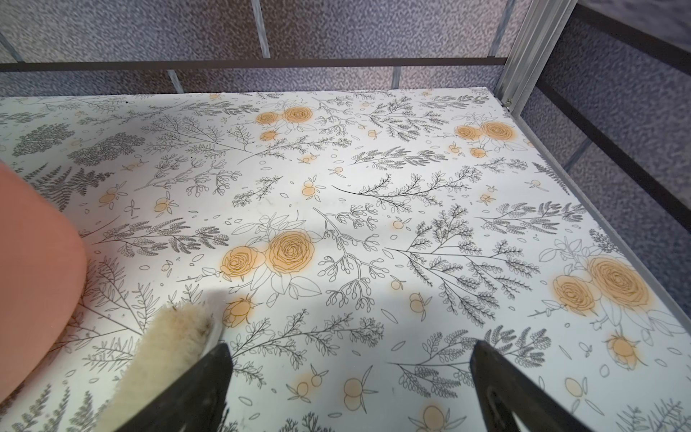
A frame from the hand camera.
- the white brush @ column 183, row 333 side-to-side offset: 4 in left.
- estimated depth of the white brush @ column 183, row 333: 5 in.
